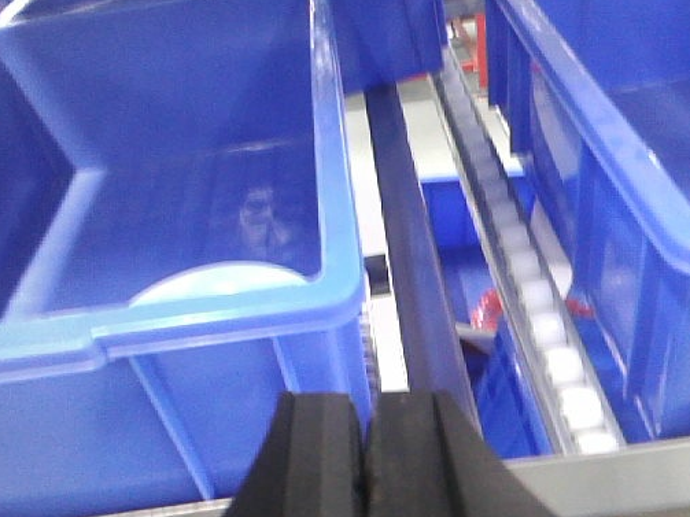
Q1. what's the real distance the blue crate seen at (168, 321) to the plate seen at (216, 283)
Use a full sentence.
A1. Between the blue crate seen at (168, 321) and the plate seen at (216, 283), the distance is 7.8 inches.

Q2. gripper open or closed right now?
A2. The gripper looks closed, with its two dark fingers nearly touching.

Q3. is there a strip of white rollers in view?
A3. Yes, on the right side.

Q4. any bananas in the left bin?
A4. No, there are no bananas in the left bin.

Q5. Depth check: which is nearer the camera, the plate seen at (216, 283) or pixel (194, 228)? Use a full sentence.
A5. Checking the plate seen at (216, 283) against pixel (194, 228), the one with less depth is the plate seen at (216, 283).

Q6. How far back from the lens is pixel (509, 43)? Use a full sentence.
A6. Pixel (509, 43) is at a depth of 23.1 inches.

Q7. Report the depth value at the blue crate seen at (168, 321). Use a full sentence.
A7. Judging by eye, the blue crate seen at (168, 321) is 11.8 inches from the camera.

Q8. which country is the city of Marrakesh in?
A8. Marrakesh is in Morocco.

